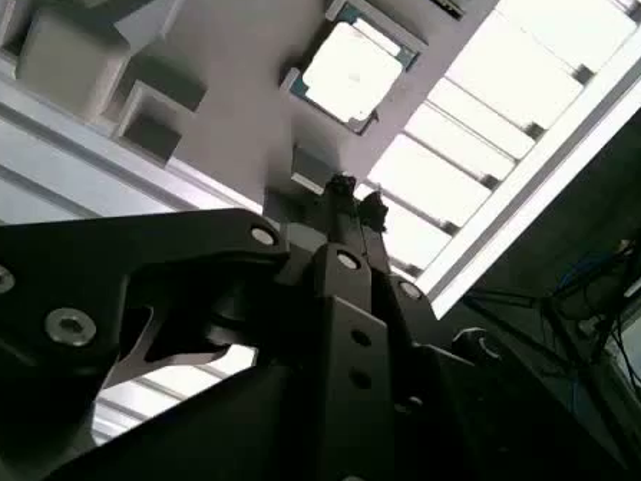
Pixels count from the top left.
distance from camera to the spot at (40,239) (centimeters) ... 8.5
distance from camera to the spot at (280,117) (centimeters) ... 33.6
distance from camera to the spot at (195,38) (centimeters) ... 31.2
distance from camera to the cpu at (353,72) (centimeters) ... 31.0
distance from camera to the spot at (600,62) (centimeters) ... 33.0
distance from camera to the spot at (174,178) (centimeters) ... 36.3
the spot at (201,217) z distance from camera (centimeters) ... 11.2
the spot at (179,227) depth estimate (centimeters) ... 10.6
